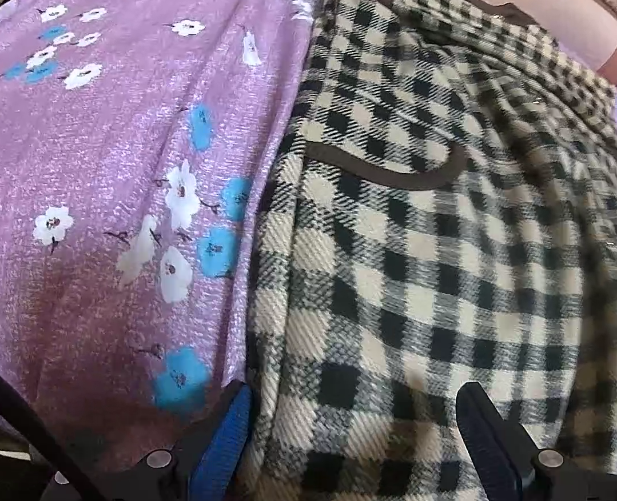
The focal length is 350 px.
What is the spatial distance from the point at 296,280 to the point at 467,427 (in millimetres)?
78

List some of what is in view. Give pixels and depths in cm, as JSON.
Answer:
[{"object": "purple flowered bedsheet", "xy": [73, 188], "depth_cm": 13.1}, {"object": "black-and-cream checked coat", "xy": [445, 268], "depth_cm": 14.8}]

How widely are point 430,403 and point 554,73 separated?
377 mm

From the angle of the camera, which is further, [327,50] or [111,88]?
[327,50]

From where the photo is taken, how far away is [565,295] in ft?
0.511

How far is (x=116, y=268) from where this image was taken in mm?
121

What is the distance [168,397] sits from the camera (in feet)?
0.364

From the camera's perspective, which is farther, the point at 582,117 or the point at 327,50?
the point at 582,117

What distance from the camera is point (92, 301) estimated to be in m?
0.115

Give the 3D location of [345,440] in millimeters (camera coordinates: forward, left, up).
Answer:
(107, -11, -65)

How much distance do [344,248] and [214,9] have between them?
0.758ft

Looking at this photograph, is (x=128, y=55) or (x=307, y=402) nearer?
(x=307, y=402)

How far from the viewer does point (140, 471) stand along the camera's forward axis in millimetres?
64

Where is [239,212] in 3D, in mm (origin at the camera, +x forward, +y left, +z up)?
(148, 30, 16)

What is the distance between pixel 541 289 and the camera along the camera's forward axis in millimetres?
158

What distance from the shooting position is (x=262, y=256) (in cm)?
12.9

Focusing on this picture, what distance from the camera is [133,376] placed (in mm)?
110

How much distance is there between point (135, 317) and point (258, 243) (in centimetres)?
5.5
